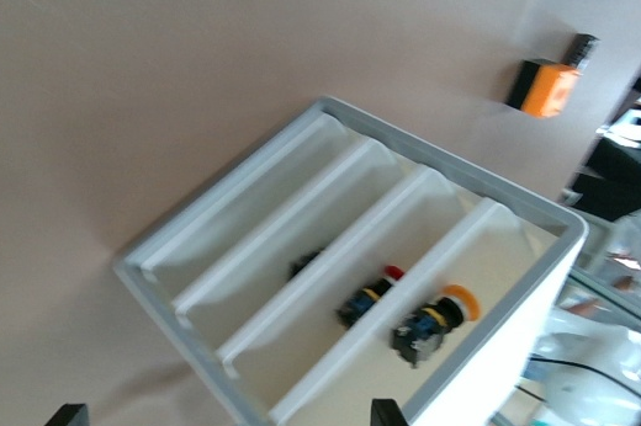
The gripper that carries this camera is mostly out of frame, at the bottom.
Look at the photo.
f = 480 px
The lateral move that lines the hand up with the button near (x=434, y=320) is 15.8 centimeters to the right.
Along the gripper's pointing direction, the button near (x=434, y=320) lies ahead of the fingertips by 24.6 centimeters.
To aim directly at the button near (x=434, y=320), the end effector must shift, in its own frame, down.
